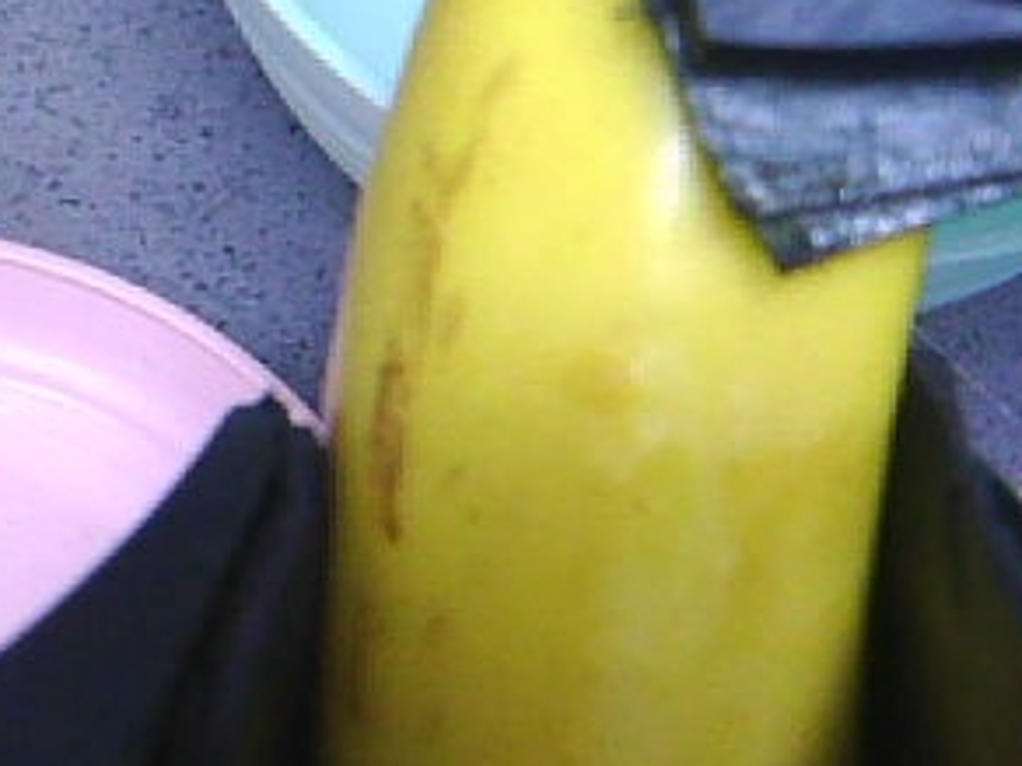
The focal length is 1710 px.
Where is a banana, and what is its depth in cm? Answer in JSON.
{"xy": [610, 428], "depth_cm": 10.4}
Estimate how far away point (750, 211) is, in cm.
10.4
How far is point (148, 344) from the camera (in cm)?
28.3
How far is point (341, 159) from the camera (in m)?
0.264
